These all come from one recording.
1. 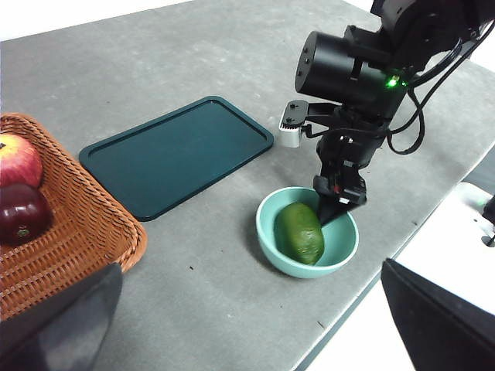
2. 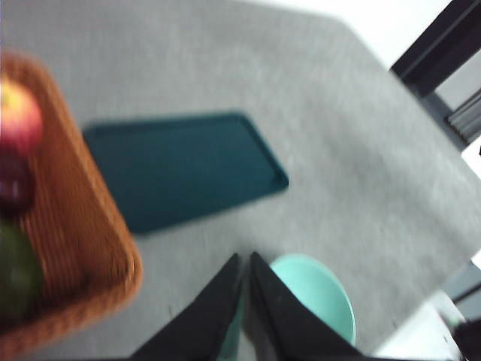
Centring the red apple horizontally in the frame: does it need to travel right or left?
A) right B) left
A
